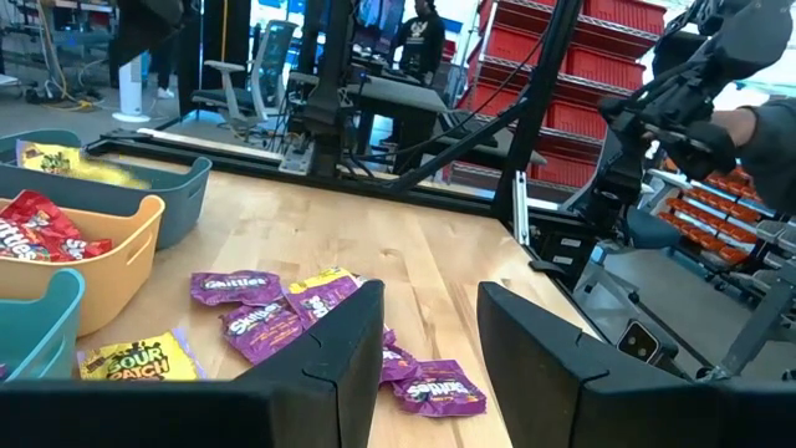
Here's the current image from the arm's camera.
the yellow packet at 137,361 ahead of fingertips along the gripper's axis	0.146 m.
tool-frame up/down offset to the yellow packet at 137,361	Down 0.137 m.
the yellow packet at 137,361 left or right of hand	Left.
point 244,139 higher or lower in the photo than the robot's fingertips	Higher.
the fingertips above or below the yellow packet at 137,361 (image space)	Above.
